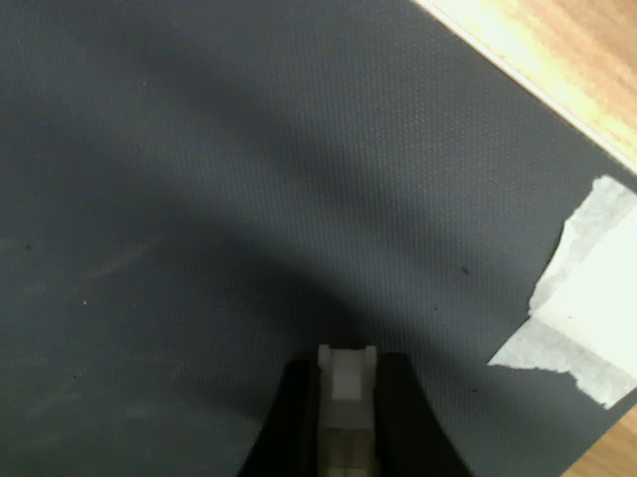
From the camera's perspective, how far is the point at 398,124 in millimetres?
109

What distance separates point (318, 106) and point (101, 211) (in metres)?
0.045

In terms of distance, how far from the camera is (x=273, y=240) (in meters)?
0.117

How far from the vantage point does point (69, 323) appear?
0.403 feet

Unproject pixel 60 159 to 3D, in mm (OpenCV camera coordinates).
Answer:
(-47, -14, 111)

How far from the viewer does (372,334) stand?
12.5cm

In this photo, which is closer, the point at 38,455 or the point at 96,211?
the point at 96,211

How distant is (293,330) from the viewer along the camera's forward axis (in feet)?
0.407

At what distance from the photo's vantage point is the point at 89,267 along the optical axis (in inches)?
4.66

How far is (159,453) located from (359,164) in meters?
0.078

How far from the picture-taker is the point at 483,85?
0.351ft

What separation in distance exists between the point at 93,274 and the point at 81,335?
14mm

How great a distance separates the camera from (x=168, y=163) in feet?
0.364

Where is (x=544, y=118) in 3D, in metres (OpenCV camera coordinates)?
(0.041, -0.021, 0.109)

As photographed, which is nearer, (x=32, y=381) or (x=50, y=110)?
(x=50, y=110)

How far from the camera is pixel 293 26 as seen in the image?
0.338 ft

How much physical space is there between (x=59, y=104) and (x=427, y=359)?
0.086m

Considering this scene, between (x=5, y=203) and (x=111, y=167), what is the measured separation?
2.1cm

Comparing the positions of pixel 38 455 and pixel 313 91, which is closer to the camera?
pixel 313 91

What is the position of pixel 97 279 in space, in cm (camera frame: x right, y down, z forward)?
(-4.3, 0.8, 11.9)

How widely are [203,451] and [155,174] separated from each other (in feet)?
0.209
